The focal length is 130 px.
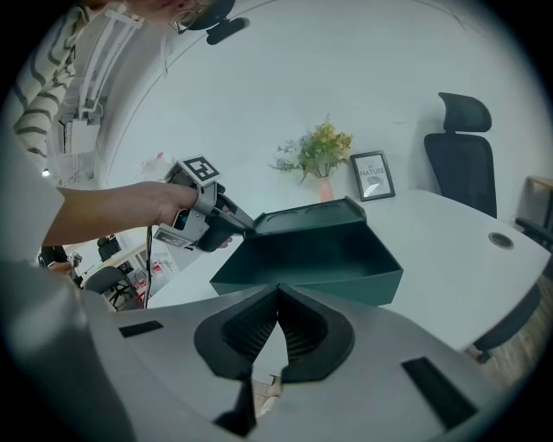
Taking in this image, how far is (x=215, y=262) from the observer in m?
0.360

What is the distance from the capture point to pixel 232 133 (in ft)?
1.922

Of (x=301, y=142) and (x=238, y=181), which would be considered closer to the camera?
(x=301, y=142)

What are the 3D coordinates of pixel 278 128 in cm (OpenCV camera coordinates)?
(0.9, -42.2, 52.4)

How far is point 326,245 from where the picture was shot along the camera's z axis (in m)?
0.230

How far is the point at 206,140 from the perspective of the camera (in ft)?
2.084

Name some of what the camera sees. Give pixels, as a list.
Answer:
- drawer [320,260]
- office chair [463,147]

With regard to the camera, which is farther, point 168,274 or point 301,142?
point 168,274

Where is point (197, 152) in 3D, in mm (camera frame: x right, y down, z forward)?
(-486, -418, 677)

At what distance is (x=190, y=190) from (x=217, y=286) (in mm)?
152

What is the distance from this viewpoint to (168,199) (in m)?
0.163

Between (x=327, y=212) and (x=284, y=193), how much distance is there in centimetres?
38.0

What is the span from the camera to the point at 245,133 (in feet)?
1.872

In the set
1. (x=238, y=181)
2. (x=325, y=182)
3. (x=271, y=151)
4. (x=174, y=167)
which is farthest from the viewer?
(x=238, y=181)

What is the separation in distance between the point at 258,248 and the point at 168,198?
7.43 inches

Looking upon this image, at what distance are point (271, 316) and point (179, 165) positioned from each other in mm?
251

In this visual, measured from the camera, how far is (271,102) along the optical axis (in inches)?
19.04

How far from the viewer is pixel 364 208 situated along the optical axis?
459mm
